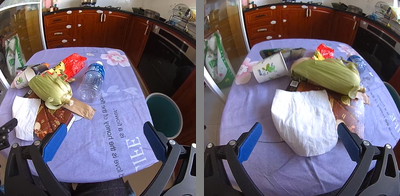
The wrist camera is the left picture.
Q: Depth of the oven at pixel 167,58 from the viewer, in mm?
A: Maybe 528 millimeters.
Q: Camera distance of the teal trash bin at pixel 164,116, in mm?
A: It's roughly 411 millimeters from the lens.
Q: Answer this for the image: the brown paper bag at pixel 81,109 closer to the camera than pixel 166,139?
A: no
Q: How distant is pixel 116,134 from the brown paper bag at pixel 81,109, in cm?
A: Looks like 11.2 centimeters.
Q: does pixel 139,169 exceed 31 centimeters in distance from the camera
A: no
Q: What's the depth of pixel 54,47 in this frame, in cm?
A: Looks like 113.8 centimeters.
